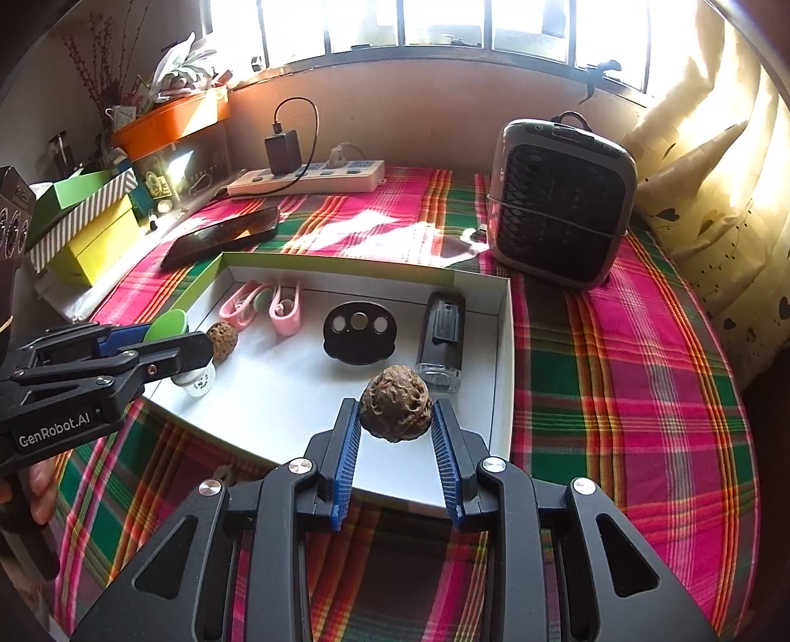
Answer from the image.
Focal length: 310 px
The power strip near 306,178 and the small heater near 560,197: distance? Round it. 34cm
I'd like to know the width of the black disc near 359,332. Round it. 5cm
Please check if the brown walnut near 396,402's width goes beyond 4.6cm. no
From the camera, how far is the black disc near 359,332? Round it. 19cm
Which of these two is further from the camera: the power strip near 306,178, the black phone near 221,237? the power strip
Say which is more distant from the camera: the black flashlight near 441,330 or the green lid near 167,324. the black flashlight
